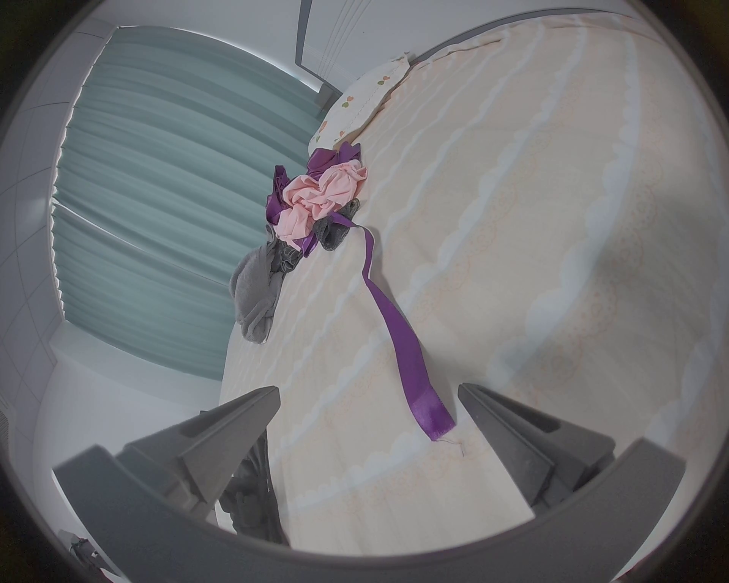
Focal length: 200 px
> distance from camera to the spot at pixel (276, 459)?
About 0.212 meters.
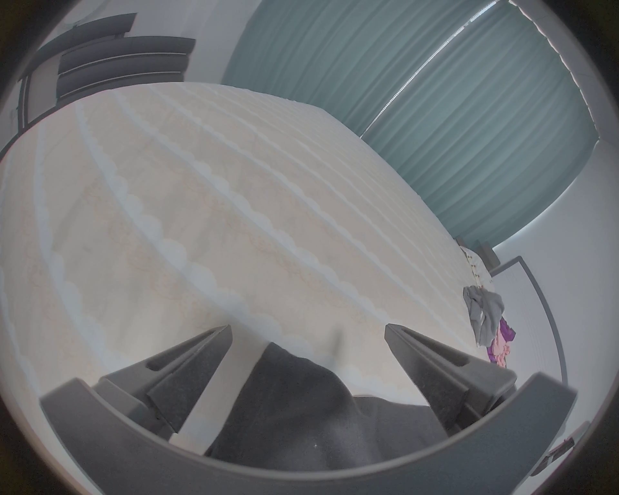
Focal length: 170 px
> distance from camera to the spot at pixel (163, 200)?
About 0.109 meters.
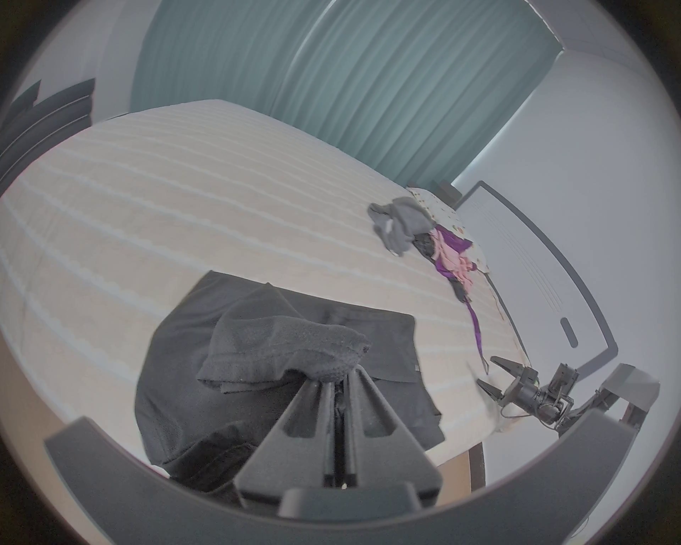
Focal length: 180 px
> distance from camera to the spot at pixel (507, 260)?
About 0.856 meters.
